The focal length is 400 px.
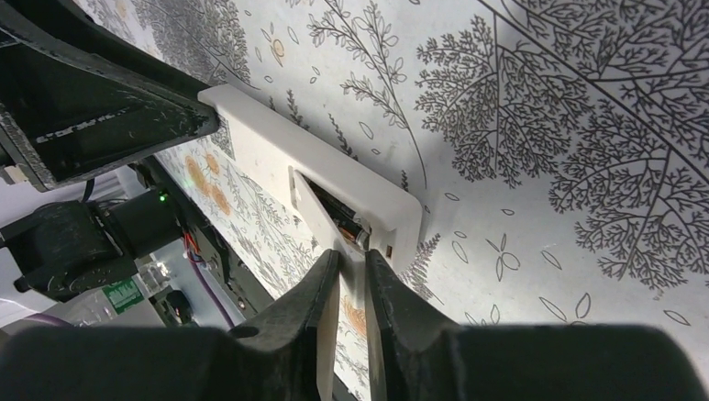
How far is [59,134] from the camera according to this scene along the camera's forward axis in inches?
7.15

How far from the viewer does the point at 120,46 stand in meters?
0.216

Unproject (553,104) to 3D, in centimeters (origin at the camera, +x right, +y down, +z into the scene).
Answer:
(5.1, -2.5, 10.1)

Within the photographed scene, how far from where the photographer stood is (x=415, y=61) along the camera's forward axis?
127 mm

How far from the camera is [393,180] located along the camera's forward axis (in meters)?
0.161

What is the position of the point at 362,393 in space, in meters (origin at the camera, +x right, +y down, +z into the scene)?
(0.006, 0.147, 0.299)

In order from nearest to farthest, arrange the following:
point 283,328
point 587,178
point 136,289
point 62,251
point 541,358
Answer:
point 541,358 → point 283,328 → point 587,178 → point 62,251 → point 136,289

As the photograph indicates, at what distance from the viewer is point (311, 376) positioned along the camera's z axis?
0.063 m

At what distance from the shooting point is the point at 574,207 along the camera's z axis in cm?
11.0

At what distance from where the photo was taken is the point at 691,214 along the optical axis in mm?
90

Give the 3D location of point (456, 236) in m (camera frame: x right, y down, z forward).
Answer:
(0.038, 0.013, 0.149)

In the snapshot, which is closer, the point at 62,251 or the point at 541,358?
the point at 541,358

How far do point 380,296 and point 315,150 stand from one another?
0.092 meters

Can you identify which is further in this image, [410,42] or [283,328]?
[410,42]

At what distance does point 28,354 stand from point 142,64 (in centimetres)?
22.9

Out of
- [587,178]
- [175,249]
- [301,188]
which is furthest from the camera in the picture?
[175,249]

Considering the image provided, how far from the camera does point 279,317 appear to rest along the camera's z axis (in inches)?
3.18

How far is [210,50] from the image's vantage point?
0.228 meters

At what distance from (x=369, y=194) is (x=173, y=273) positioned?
0.736 meters

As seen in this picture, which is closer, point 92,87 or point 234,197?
point 92,87

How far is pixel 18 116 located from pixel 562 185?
21.7 centimetres

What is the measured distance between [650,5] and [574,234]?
59 millimetres

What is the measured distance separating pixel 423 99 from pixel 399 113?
13 millimetres
